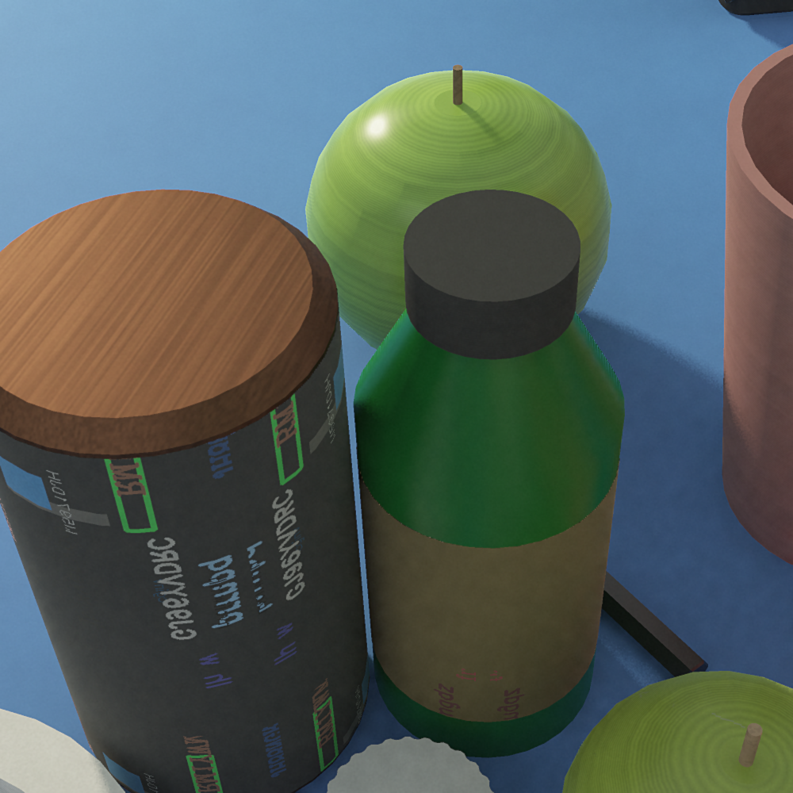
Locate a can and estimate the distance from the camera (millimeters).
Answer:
(185, 487), 218 millimeters

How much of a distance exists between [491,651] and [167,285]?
100 mm

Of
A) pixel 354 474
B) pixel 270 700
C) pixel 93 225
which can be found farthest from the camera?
pixel 354 474

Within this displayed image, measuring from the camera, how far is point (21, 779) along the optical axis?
27.7 centimetres

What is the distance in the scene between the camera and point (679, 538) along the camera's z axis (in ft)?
1.13

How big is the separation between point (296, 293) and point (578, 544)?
0.243ft

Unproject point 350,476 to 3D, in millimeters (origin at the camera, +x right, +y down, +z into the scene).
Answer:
(-9, 15, 259)

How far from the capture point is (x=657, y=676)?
317mm

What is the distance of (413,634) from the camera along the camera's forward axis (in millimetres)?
279

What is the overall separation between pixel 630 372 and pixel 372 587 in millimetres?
132

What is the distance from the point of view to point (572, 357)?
0.24 metres

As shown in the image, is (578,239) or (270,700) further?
(270,700)

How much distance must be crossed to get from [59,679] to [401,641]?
0.293ft

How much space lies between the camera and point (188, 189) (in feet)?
1.49

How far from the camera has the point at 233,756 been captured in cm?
27.6

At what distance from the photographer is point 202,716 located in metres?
0.26

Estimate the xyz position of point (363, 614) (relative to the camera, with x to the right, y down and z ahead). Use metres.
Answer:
(-0.007, 0.047, 0.294)

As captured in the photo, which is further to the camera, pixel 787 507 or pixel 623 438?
pixel 623 438
